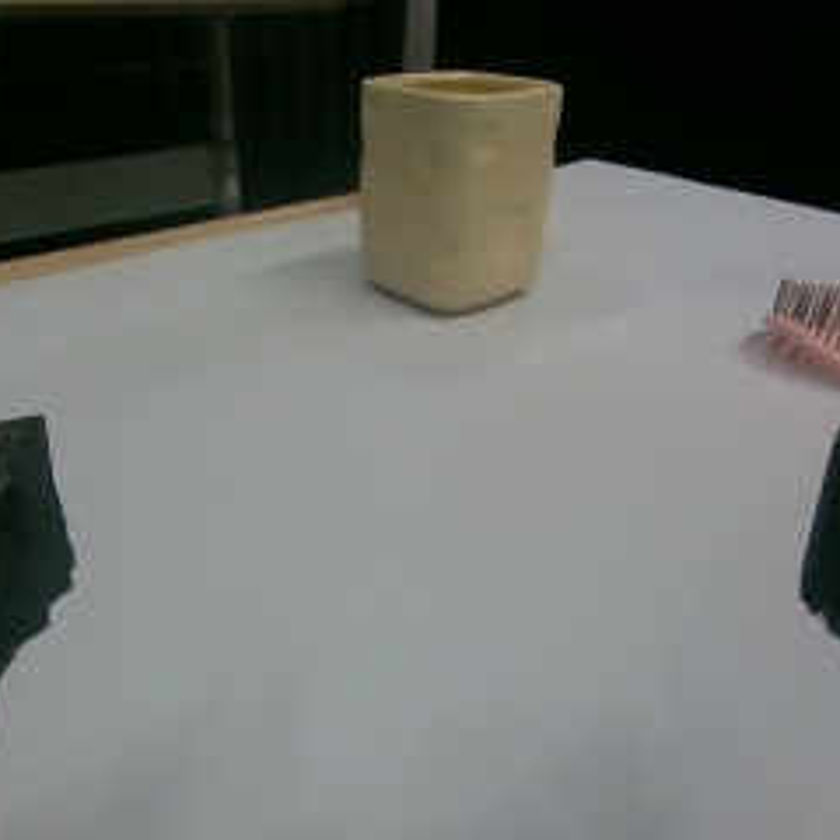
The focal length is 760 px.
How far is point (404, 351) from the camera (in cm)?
36.7
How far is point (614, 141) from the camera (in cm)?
126.1
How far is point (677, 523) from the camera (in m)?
0.258
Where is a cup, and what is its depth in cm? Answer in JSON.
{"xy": [456, 124], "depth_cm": 34.9}
